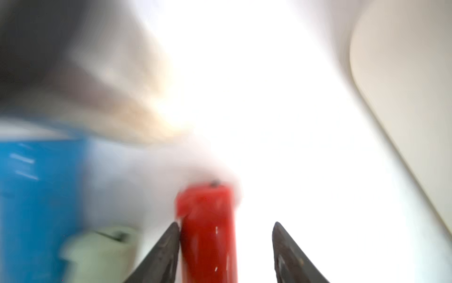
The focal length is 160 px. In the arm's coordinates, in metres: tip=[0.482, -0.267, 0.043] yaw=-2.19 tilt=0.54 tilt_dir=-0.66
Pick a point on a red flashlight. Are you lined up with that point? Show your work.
Red flashlight: at (207, 233)
Going straight down, the gripper lands at: (225, 228)
Error right in the picture ≈ -0.010 m
Error up in the picture ≈ 0.003 m
Picture right, in the arm's axes = (cos(yaw), sin(yaw)) = (cos(-2.19), sin(-2.19)) = (-0.580, -0.814)
Picture up, in the arm's axes = (-sin(yaw), cos(yaw)) = (0.814, -0.580)
Move = error right * picture right + error up * picture up = -0.010 * (-0.580, -0.814) + 0.003 * (0.814, -0.580) = (0.008, 0.006) m
Target = tip + move = (0.482, -0.267) + (0.008, 0.006) = (0.490, -0.261) m
Length of the move = sqrt(0.008^2 + 0.006^2) = 0.010 m
Lined up (within 0.02 m)? 0.010 < 0.02, so yes
